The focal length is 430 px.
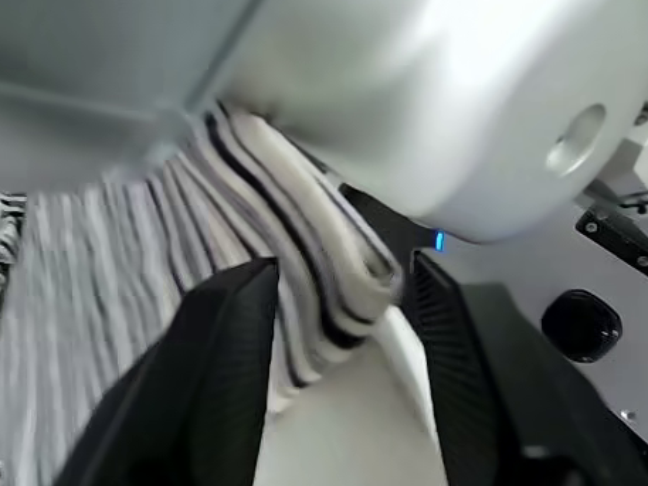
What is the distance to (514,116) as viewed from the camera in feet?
0.363

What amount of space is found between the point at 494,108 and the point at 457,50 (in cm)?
1.6

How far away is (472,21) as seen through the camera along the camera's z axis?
0.327ft

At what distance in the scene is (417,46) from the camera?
0.101 m

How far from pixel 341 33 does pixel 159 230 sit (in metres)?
0.097

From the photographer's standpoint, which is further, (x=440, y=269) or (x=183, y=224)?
(x=183, y=224)

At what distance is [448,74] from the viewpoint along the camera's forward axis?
0.338 ft

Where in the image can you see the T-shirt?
(101,315)

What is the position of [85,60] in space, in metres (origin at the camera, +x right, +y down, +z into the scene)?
(-0.042, -0.032, 0.075)

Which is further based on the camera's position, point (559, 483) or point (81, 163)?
point (81, 163)

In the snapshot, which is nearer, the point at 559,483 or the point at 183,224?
the point at 559,483

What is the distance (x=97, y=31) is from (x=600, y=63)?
0.394ft

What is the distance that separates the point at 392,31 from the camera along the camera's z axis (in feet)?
0.324

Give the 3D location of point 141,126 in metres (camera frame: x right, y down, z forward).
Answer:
(-0.038, -0.024, 0.089)

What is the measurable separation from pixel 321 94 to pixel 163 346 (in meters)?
0.073

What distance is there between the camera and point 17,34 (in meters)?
0.068

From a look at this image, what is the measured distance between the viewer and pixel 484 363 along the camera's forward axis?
6.3 cm

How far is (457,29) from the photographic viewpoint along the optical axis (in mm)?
100
